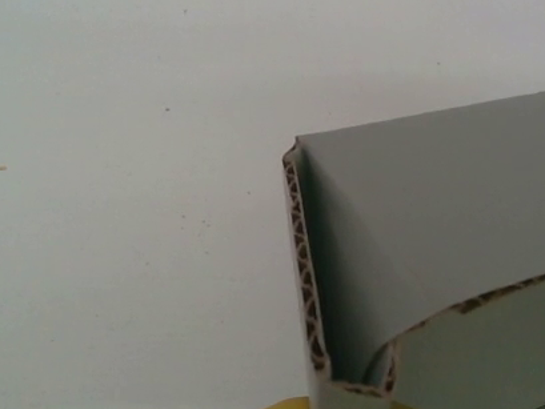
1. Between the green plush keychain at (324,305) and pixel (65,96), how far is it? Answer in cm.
No green plush keychain visible.
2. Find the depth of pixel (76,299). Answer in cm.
23.4
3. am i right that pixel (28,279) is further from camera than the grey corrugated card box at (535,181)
Yes.
